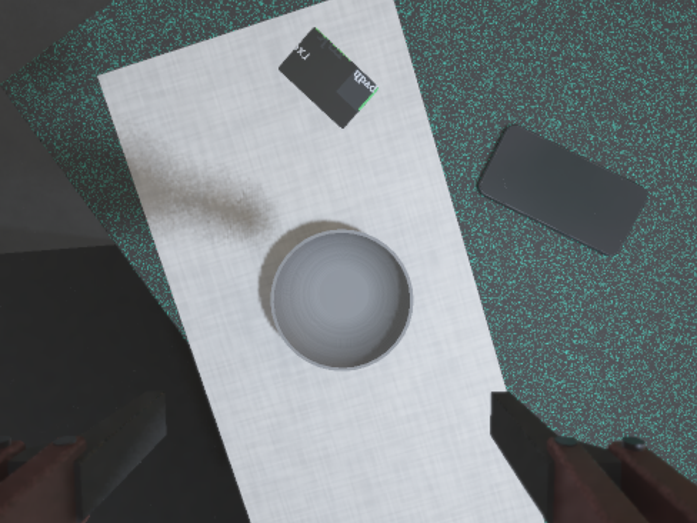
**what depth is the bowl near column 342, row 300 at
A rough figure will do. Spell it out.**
Four hundred eighty-seven millimetres.

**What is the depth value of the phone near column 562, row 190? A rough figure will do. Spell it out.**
Four hundred seventy-one millimetres.

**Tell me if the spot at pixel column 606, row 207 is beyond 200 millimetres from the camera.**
Yes.

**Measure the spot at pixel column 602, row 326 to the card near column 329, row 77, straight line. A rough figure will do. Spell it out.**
Three hundred sixty-nine millimetres.

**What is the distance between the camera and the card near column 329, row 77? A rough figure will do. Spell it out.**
Four hundred seventy-five millimetres.

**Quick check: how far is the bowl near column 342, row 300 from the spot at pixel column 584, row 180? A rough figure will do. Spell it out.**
Two hundred sixty-five millimetres.

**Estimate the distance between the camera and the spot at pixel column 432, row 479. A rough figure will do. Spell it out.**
Five hundred three millimetres.

